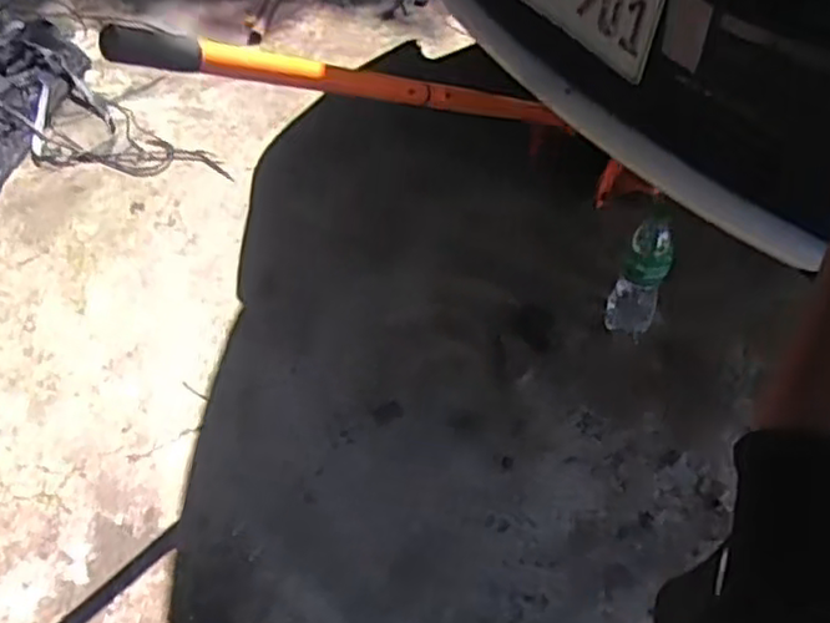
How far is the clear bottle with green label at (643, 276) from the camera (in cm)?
137.2
